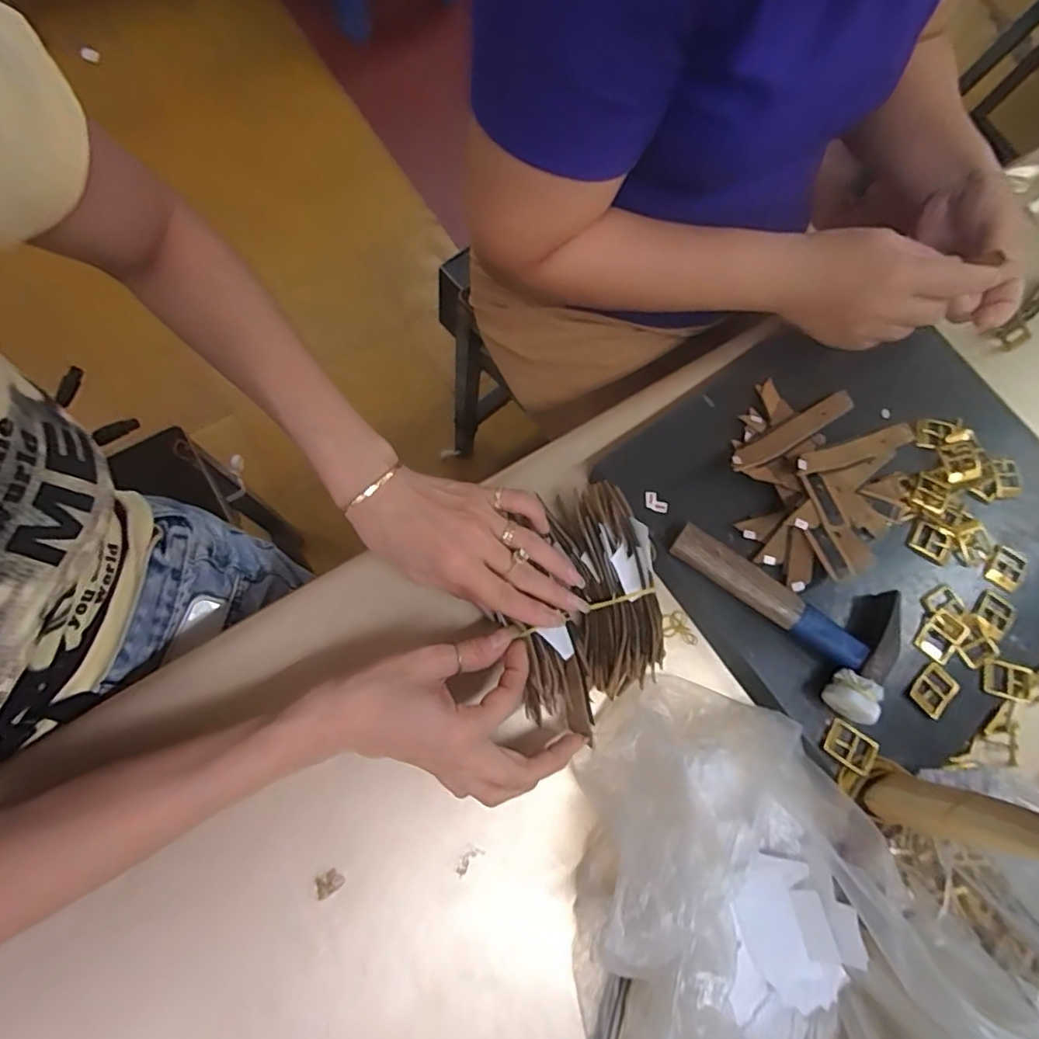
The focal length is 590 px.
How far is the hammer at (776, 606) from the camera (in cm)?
40.5
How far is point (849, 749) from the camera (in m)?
0.387
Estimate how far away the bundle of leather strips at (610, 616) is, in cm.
40.0
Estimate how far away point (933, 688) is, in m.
0.402
